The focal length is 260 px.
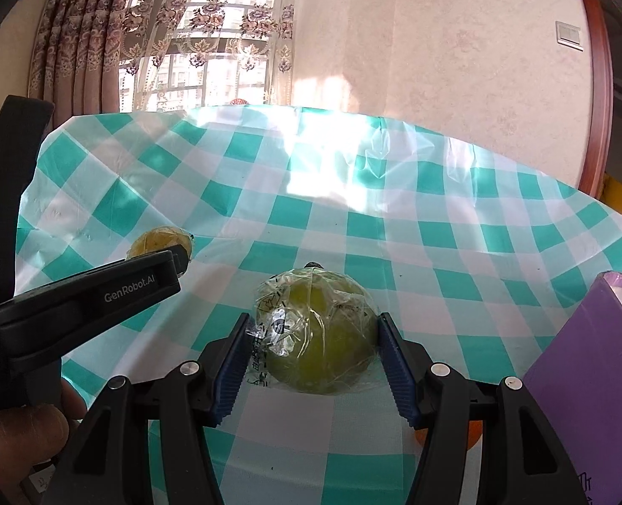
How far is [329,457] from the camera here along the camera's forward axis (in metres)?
0.120

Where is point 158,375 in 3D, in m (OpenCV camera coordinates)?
(-0.113, 0.091, 0.153)

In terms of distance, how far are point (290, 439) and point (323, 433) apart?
21 mm

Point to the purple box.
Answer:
[588,379]

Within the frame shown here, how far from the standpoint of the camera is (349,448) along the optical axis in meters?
0.125

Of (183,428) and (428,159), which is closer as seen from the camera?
(183,428)

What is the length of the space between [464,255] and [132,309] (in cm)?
38.6

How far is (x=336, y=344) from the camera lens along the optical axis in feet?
0.303

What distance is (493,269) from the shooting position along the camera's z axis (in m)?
0.309

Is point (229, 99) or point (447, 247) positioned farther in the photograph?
point (229, 99)

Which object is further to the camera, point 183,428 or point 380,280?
point 380,280

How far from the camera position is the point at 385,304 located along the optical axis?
0.245 metres

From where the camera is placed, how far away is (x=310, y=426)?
0.138m

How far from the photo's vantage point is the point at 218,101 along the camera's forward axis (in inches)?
41.91

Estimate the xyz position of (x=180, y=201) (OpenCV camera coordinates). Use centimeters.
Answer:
(-17.9, -7.1, 32.1)

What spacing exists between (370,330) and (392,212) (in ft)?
1.106

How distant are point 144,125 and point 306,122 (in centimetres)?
27.6

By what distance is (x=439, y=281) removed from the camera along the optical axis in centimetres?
28.3
